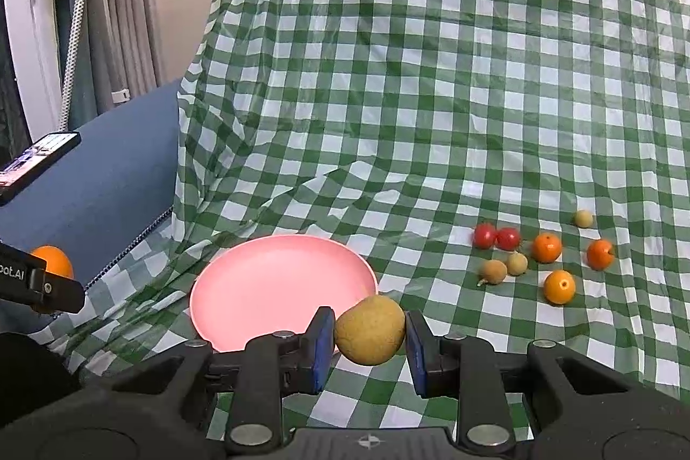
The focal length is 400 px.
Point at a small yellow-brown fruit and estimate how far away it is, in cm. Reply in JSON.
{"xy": [370, 328], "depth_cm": 13.3}
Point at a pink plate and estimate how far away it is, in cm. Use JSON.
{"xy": [278, 283], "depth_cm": 44.7}
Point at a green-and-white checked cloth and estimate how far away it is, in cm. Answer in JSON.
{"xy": [482, 90], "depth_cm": 64.5}
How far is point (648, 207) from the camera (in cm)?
51.1
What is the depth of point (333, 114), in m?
0.692
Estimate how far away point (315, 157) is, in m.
0.670
